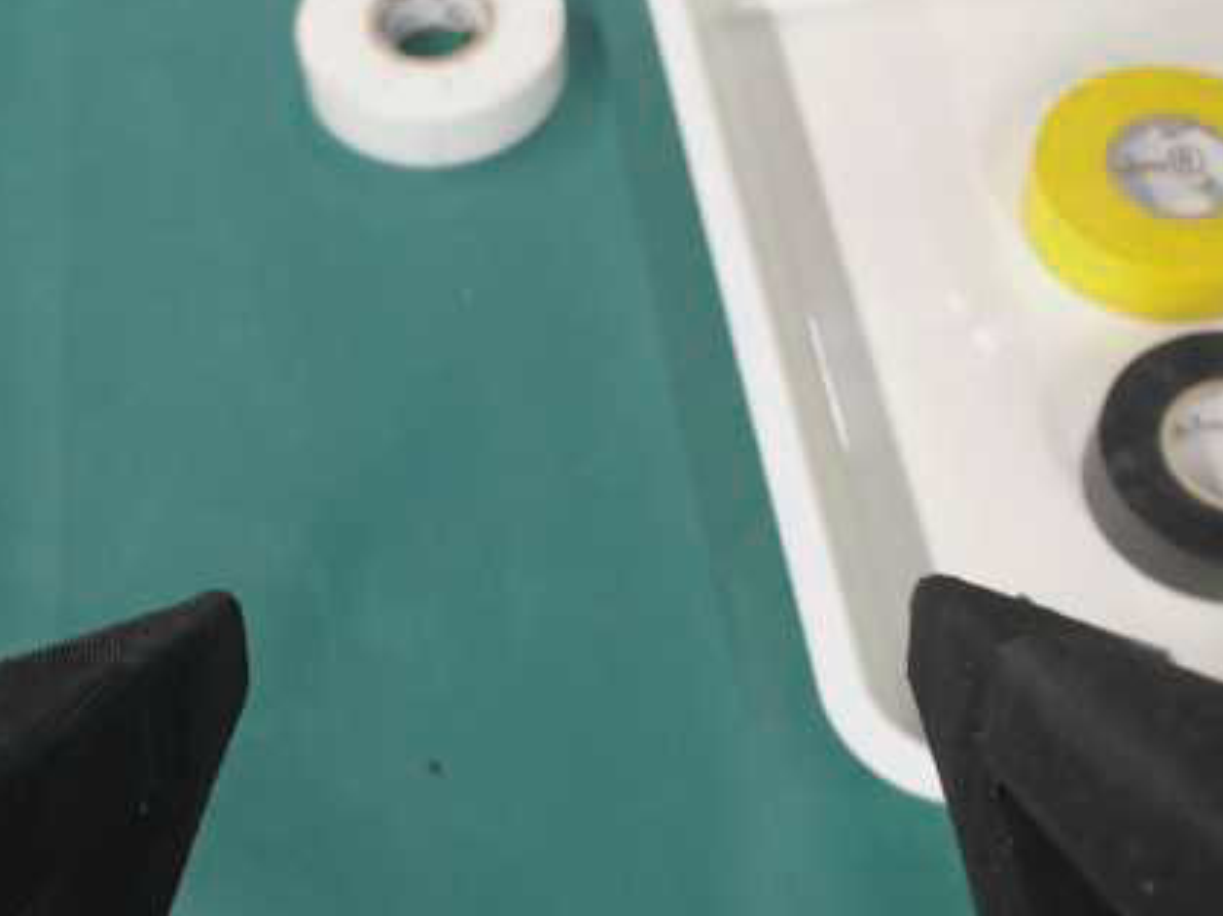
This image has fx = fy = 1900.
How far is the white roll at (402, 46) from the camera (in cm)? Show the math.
Actual size ≈ 7.3 cm
Opposite edges: (299, 46), (564, 46)
Size in the image = 564 - 299 = 265 px
Depth = focal length · actual size / size in the image = 1900 · 7.3 / 265 = 52.3 cm
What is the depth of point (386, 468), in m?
0.473
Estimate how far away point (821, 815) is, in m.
0.424
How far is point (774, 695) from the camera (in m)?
0.439
